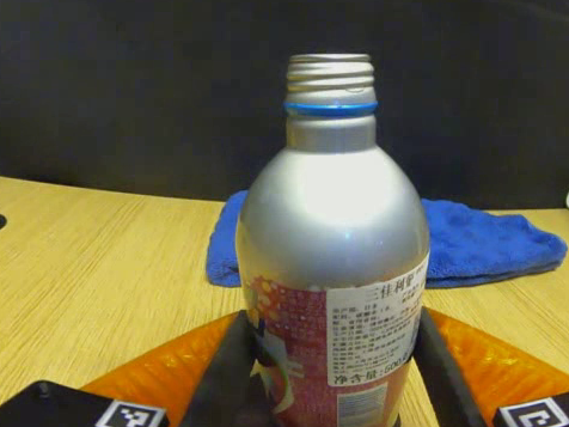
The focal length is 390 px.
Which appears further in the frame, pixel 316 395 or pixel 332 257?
pixel 316 395

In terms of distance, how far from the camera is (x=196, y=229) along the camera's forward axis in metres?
0.391

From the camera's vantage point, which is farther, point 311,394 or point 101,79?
point 101,79

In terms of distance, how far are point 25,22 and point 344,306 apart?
0.487m

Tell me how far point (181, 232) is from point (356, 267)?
310mm

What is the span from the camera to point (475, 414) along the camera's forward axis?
76 millimetres

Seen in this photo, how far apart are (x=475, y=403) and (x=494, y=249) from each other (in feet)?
0.923

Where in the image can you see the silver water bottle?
(334, 254)

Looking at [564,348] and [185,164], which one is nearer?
[564,348]

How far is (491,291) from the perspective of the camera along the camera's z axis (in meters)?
0.303

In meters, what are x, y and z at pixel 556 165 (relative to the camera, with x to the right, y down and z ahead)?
(0.391, -0.063, 0.448)

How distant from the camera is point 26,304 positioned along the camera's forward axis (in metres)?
0.238

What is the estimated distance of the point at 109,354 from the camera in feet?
0.704

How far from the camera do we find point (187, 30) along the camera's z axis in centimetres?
34.5

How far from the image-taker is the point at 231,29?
0.345 metres

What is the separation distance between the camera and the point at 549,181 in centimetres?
46.4

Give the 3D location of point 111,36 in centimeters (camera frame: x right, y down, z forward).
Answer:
(-19.6, -20.7, 34.5)

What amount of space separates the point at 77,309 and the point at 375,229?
0.810 ft
